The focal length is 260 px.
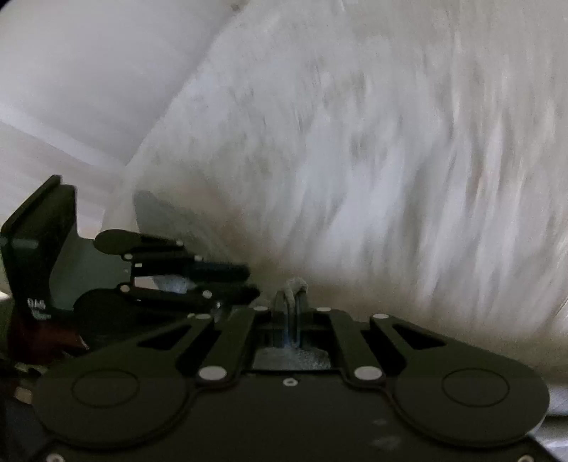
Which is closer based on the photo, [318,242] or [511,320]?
[511,320]

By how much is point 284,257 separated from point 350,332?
174 millimetres

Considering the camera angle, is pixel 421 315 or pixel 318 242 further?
pixel 318 242

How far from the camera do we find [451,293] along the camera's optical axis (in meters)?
0.161

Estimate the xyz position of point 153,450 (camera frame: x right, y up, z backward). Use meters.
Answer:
(-0.025, -0.037, -0.032)

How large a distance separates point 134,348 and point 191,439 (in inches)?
1.51

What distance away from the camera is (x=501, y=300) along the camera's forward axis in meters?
0.137

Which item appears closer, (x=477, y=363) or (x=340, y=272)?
(x=477, y=363)

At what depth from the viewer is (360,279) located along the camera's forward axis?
20.5 cm

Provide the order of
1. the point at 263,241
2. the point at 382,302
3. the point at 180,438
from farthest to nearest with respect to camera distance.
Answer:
the point at 263,241
the point at 382,302
the point at 180,438

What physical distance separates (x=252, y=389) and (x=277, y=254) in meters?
0.208

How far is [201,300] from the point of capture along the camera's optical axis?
180 millimetres

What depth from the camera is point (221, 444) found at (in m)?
0.037

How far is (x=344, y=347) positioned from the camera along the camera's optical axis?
7.2 centimetres

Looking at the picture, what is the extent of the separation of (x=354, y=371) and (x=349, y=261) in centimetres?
16.1

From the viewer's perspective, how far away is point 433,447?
0.109 ft

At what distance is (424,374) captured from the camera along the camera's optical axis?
0.178 feet

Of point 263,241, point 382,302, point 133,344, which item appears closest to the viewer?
point 133,344

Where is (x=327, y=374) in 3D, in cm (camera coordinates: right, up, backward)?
(0.9, -3.2, -6.2)

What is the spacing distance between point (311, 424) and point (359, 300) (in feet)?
0.542

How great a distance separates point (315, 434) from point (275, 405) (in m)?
0.012

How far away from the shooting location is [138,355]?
6.0cm

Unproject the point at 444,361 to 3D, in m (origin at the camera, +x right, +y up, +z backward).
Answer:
(0.041, -0.031, -0.058)
